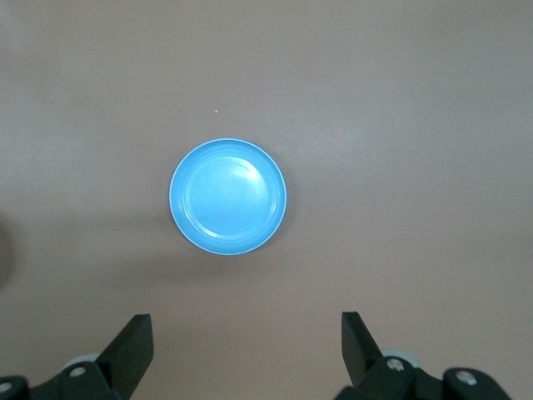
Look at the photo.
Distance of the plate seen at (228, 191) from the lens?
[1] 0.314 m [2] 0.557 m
2
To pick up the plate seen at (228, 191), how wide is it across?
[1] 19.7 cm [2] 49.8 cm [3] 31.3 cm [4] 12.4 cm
1
